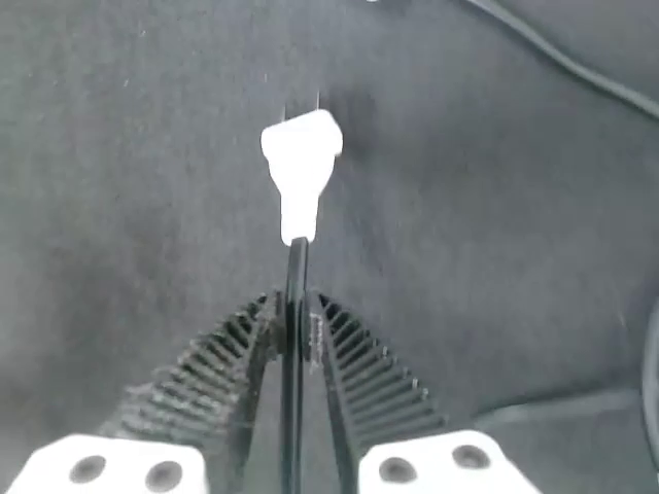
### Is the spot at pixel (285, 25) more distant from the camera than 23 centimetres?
nope

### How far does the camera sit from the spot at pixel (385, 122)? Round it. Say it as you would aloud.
sixteen centimetres

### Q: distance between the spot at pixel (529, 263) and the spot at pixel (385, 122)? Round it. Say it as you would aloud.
seven centimetres

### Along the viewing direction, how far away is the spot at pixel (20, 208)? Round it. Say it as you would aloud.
eighteen centimetres

